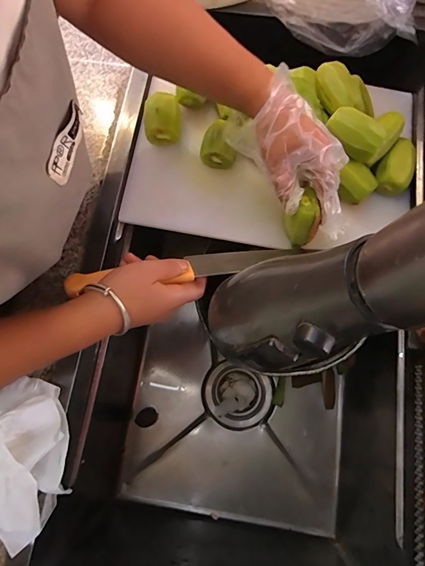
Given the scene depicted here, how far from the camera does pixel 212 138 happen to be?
415 millimetres

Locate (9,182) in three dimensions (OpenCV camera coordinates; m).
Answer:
(-0.132, -0.065, 0.226)

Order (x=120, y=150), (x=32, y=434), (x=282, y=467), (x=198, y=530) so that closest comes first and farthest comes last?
(x=32, y=434), (x=120, y=150), (x=198, y=530), (x=282, y=467)

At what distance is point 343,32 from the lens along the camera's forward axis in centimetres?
47.1

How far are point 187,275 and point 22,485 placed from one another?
0.799 ft

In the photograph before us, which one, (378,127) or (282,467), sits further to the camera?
(282,467)

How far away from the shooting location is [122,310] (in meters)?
0.30

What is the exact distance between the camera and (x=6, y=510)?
30.6 centimetres

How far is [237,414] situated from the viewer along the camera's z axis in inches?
22.85

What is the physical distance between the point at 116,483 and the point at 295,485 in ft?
0.89

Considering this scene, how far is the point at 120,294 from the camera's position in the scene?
0.996 feet

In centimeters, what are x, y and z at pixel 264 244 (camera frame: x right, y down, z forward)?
(6.4, -4.7, 42.7)

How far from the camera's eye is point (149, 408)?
559 mm

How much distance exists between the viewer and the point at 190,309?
716 mm

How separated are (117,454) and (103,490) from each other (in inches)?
2.01

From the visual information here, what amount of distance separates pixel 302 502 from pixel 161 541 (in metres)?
0.21

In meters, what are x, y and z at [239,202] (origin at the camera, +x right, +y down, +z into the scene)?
(0.034, -0.102, 0.440)

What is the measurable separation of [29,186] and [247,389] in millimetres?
484

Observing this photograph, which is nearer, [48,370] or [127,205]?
[48,370]

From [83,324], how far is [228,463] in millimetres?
379

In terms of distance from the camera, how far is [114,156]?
43.7 cm

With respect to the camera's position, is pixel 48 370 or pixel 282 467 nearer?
pixel 48 370

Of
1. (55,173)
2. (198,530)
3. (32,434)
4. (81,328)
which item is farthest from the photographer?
(198,530)
